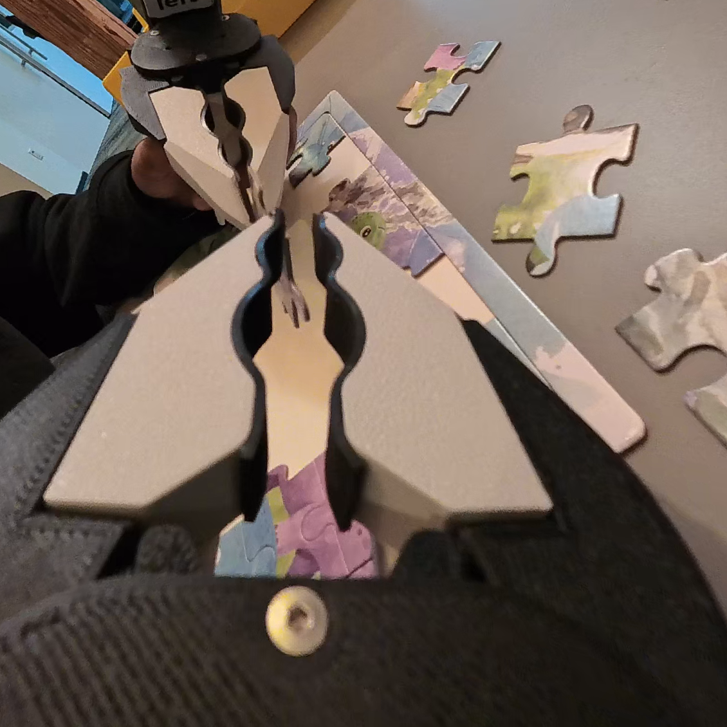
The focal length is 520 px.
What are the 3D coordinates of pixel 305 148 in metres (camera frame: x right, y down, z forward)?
(-0.042, -0.154, 0.336)

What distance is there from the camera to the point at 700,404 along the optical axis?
0.151 metres

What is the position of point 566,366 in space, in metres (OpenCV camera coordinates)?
(0.062, -0.003, 0.175)

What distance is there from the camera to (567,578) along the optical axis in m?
0.066

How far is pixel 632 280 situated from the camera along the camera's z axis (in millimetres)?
172

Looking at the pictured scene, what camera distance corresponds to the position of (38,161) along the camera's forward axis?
3.638m

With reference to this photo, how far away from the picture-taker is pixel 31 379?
0.357 meters

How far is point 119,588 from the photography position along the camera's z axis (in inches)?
2.17

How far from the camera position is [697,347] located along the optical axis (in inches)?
6.14

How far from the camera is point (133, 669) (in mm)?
51

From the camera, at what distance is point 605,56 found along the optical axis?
8.11 inches

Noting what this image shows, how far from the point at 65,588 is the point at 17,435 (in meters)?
0.024

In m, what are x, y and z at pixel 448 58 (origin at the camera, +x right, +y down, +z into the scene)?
(0.047, -0.176, 0.271)
